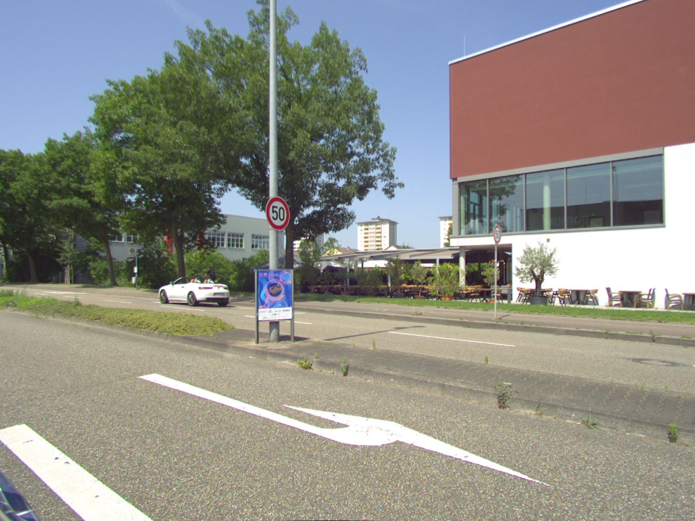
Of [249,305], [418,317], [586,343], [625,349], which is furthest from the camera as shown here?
[249,305]

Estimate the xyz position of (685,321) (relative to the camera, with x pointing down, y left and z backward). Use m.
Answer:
(1.73, -9.86, -12.98)

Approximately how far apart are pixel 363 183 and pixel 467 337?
13.1 meters

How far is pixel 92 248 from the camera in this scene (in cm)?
6012

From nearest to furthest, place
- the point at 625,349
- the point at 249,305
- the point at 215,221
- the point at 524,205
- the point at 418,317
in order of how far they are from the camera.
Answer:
1. the point at 625,349
2. the point at 418,317
3. the point at 249,305
4. the point at 524,205
5. the point at 215,221

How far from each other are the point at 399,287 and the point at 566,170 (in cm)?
1052

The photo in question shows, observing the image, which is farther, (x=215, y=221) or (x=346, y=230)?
(x=215, y=221)

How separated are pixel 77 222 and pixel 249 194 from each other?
67.7 feet

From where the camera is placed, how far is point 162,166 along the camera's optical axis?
22.4m

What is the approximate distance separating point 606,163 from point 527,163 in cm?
371

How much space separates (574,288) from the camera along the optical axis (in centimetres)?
2242

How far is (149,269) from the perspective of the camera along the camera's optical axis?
43076 millimetres

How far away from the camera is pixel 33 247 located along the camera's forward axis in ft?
178

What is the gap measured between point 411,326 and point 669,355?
6.54 metres

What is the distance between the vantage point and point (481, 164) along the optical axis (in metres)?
25.6

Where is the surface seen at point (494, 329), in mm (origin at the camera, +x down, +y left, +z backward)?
(2024, -4429, -13262)

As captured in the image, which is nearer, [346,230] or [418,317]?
[418,317]

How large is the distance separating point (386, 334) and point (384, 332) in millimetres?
298

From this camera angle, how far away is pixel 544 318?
14358 mm

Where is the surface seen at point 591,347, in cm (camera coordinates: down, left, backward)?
(181, -522, -946)

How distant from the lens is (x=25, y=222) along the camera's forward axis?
51340 millimetres

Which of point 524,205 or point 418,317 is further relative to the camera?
point 524,205

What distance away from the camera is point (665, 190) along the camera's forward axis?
66.3 ft
